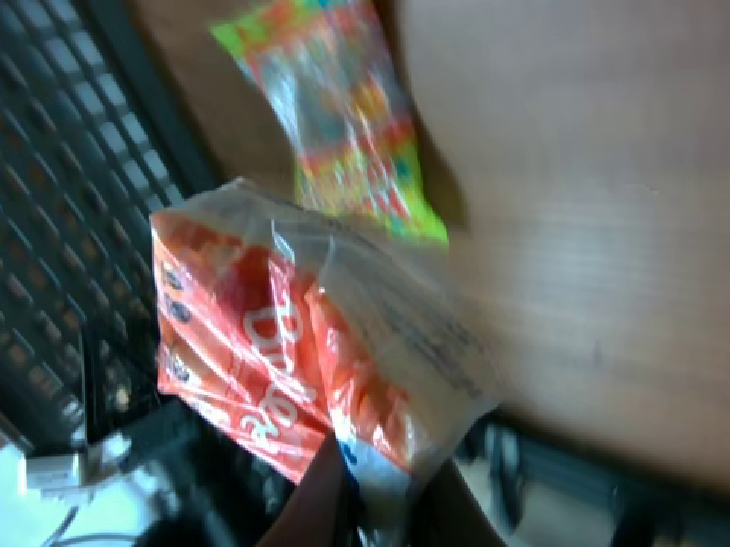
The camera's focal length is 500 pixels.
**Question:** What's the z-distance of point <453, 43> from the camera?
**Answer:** 262 millimetres.

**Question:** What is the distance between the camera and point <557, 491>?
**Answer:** 415 millimetres.

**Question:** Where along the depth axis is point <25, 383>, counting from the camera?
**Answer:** 395 millimetres.

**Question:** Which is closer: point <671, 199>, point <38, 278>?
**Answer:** Point <671, 199>.

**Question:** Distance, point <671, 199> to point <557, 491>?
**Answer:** 289 millimetres.

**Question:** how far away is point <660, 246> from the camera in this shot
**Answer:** 249 millimetres.

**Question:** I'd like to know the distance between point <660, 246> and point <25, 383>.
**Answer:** 455 millimetres.

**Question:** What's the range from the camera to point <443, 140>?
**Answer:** 303 millimetres.

